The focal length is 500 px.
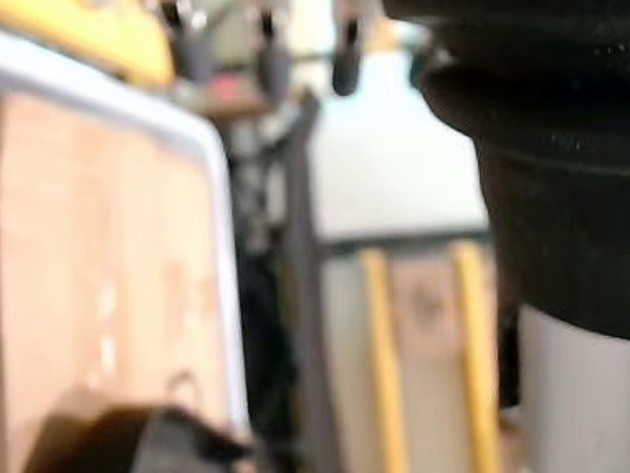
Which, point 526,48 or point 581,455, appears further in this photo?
point 581,455

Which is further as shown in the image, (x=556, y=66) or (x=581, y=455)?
(x=581, y=455)

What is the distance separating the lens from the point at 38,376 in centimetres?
22.9

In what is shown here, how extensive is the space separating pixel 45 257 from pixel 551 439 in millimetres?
228

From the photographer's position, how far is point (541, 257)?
7.3 cm

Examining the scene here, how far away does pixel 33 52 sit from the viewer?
262 millimetres

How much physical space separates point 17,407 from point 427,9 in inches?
9.13

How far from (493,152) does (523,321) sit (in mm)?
29

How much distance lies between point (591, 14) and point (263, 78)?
125mm

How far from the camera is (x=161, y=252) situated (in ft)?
1.190

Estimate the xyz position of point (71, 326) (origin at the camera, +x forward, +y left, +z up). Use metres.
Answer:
(0.256, 0.125, -0.046)

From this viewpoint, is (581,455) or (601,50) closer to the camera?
(601,50)

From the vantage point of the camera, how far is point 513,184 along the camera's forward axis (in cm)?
7.1

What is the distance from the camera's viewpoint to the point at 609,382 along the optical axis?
0.074 meters

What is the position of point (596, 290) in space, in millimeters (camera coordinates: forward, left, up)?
(70, -38, -7)

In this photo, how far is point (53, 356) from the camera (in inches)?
9.49

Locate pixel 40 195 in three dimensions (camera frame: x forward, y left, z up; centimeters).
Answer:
(23.5, 13.3, 2.0)

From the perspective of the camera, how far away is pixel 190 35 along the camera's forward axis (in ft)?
0.480

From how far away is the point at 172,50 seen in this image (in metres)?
0.153
